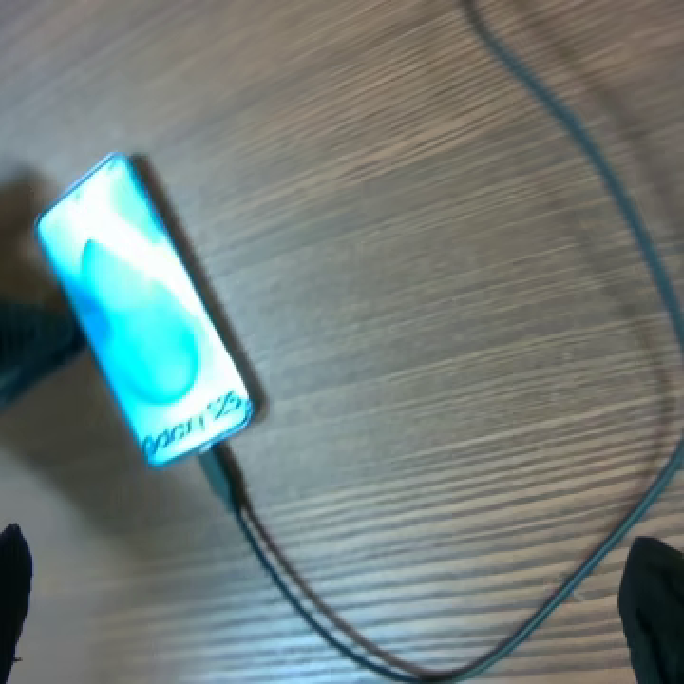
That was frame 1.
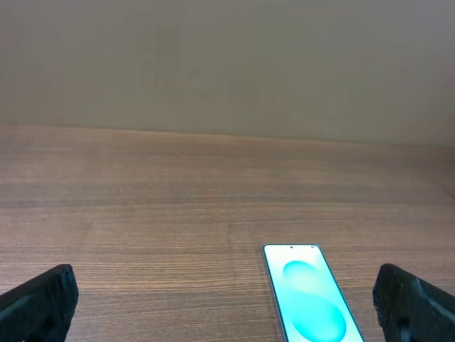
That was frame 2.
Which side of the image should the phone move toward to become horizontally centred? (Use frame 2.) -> left
